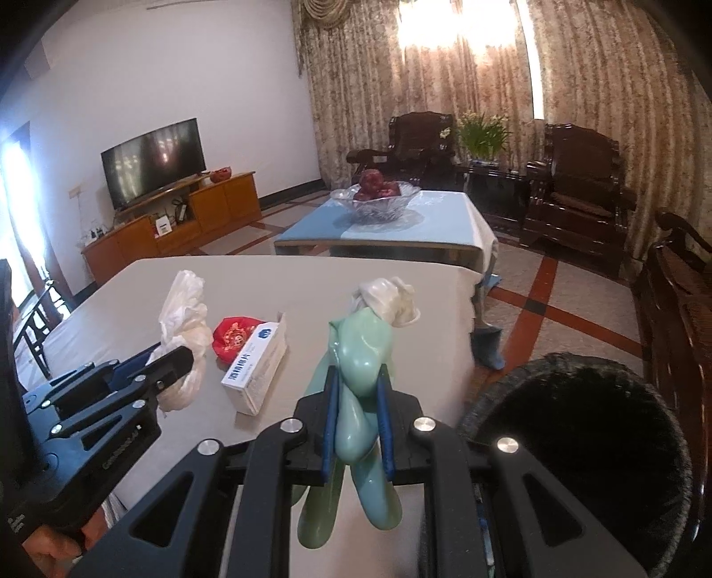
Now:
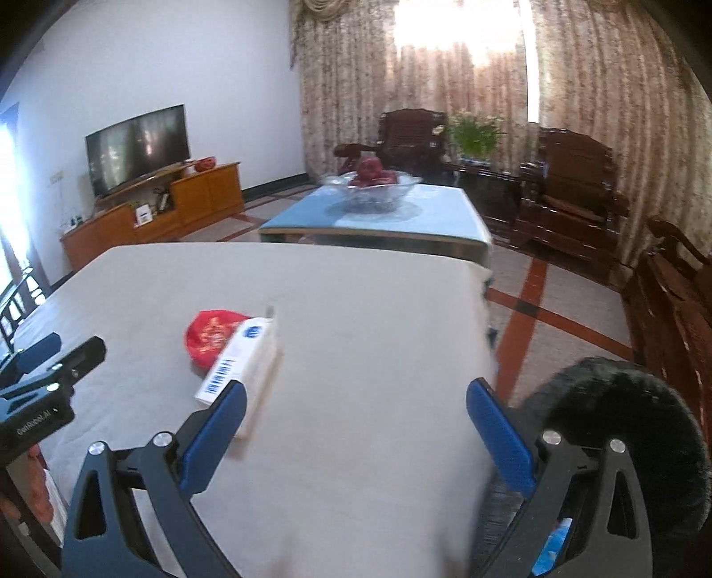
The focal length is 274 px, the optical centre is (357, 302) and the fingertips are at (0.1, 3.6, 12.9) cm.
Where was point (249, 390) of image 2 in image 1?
[262, 379]
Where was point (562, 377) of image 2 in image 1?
[522, 370]
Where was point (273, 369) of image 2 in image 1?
[282, 363]
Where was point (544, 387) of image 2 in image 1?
[502, 379]
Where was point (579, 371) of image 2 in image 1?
[541, 364]
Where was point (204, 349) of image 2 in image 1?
[227, 348]
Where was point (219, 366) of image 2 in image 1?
[237, 360]
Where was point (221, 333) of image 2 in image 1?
[241, 335]
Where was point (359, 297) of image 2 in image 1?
[357, 302]
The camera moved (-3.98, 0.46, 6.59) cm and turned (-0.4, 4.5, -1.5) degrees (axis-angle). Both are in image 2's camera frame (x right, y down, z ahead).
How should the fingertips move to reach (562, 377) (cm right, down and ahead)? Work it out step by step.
Match in image 1: (522, 370)
Lens distortion: too large to triangulate
Depth by eye ≈ 19.9 cm
Right of the camera ≈ 19.6 cm
Down from the camera ≈ 7.2 cm
Offset = (right, down, depth) − fingertips = (19.6, 7.2, 19.9) − (0.1, 3.6, 12.9) = (19.5, 3.6, 7.0) cm
Between the fingers? no
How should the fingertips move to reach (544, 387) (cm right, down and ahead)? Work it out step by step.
Match in image 1: (502, 379)
Lens distortion: too large to triangulate
Depth by eye ≈ 19.8 cm
Right of the camera ≈ 17.1 cm
Down from the camera ≈ 7.8 cm
Offset = (right, down, depth) − fingertips = (17.1, 7.8, 19.8) − (0.1, 3.6, 12.9) = (17.0, 4.2, 6.9) cm
Between the fingers? no
